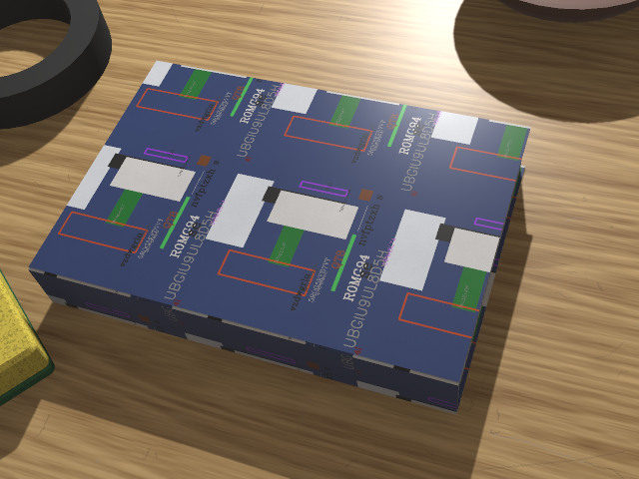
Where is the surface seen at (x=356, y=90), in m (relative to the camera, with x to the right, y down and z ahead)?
(0.021, -0.083, 0.462)

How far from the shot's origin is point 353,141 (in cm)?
40.2

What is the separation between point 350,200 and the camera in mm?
382

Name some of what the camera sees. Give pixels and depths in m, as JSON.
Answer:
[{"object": "book", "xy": [295, 229], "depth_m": 0.376}]

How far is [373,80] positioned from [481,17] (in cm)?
7.7

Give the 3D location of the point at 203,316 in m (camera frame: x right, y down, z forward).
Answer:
(-0.050, 0.033, 0.357)

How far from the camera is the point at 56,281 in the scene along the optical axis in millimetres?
382

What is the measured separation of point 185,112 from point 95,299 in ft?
0.352

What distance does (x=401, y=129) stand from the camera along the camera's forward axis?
403mm

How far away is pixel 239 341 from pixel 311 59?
0.623 ft

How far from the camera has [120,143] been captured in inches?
16.48

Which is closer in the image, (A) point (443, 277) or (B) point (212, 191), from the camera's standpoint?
(A) point (443, 277)

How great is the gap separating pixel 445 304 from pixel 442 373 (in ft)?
0.102

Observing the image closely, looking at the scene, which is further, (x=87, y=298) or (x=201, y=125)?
(x=201, y=125)

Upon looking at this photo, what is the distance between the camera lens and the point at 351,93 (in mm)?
461

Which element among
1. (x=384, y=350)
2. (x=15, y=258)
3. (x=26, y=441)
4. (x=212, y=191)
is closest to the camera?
(x=384, y=350)

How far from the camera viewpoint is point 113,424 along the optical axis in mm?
366

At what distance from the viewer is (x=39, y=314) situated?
403 mm
